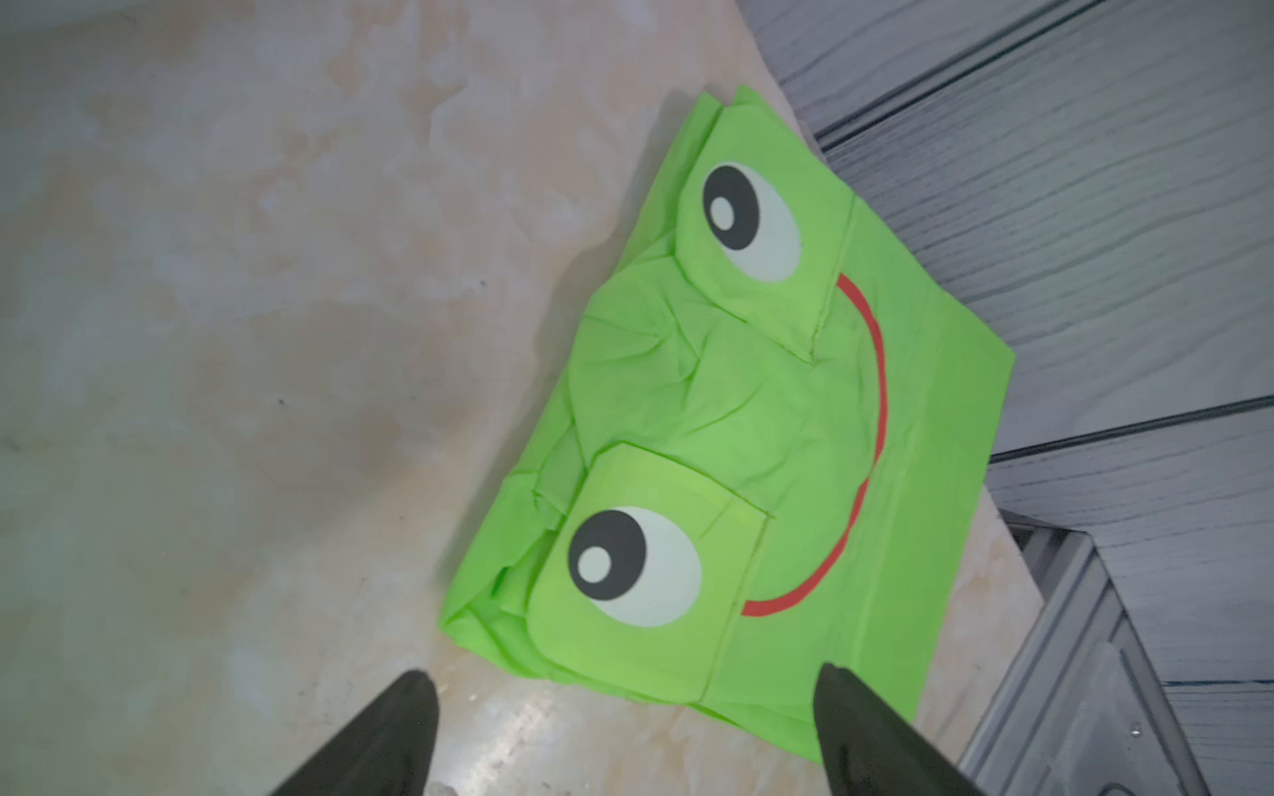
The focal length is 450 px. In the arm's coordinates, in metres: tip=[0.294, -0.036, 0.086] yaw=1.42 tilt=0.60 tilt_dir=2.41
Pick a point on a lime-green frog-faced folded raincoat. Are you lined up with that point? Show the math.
Lime-green frog-faced folded raincoat: pixel (744, 412)
Spot straight below the gripper: (566, 581)
Error right in the image ≈ 0.074 m
Error up in the image ≈ 0.057 m
Image right, in the arm's axes = (cos(yaw), sin(yaw)) = (cos(1.42), sin(1.42)) = (0.150, 0.989)
Image up, in the arm's axes = (-sin(yaw), cos(yaw)) = (-0.989, 0.150)
Move = error right * image right + error up * image up = 0.074 * (0.150, 0.989) + 0.057 * (-0.989, 0.150) = (-0.045, 0.082) m
Target = tip + move = (0.294, -0.036) + (-0.045, 0.082) = (0.249, 0.046) m
Length of the move = sqrt((-0.045)^2 + 0.082^2) = 0.094 m
Lined up (within 0.02 m)? 0.094 >= 0.02, so no
